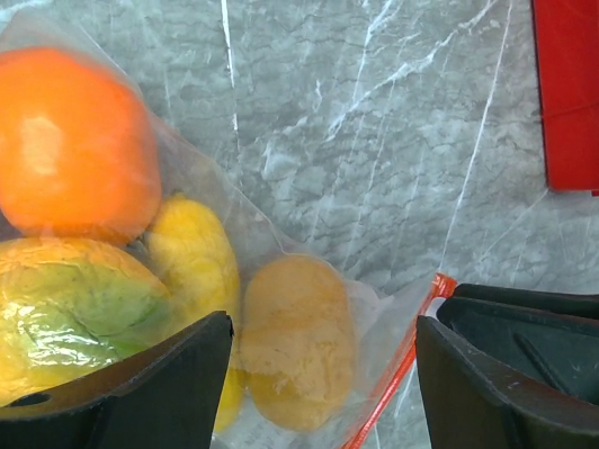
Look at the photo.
Say whether the orange fruit located at <69, 165> is less than 19 centimetres from the pincer tips. True or false? Answer: True.
What distance along the pointing axis separates the jaws from the yellow fruit located at <187, 241>? Answer: 6 centimetres.
what sideways move puts the gripper in line with the yellow fruit located at <187, 241>? Answer: 7 centimetres left.
